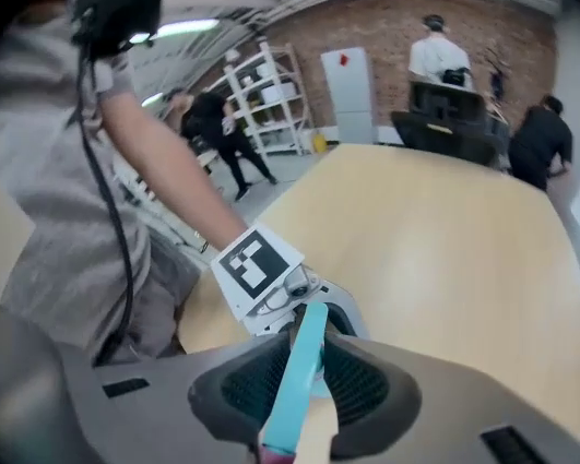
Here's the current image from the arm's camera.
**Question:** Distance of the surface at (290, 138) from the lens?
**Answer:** About 3.14m.

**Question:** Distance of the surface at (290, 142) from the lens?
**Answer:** About 3.18m.

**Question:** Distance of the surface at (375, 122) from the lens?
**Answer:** About 2.09m.

